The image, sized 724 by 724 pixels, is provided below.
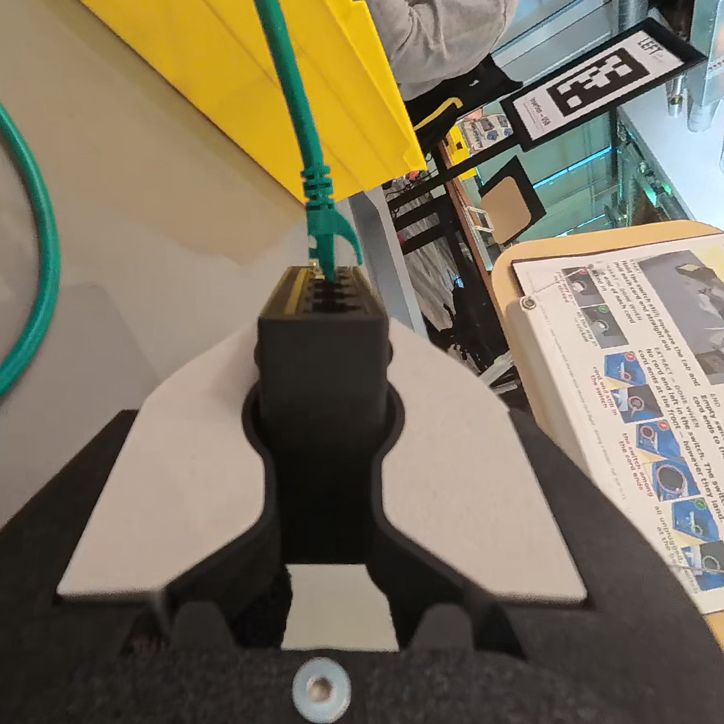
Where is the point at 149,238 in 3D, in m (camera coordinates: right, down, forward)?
(-0.099, -0.057, 0.210)

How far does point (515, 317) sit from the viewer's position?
0.40 meters

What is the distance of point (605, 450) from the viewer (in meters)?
0.36

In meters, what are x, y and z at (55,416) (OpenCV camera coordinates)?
(-0.096, 0.017, 0.140)

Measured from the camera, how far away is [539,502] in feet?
0.25

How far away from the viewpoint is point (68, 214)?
17.3 cm

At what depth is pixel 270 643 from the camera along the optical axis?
0.607 feet

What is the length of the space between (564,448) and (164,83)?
361 millimetres

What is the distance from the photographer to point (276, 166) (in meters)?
0.35

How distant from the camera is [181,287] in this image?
218mm

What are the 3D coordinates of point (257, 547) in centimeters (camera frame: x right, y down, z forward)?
(-1.6, 2.8, 7.0)

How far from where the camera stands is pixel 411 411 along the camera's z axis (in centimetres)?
9.5

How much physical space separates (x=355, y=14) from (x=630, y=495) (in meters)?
0.48

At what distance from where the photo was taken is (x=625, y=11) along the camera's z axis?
5.18 meters
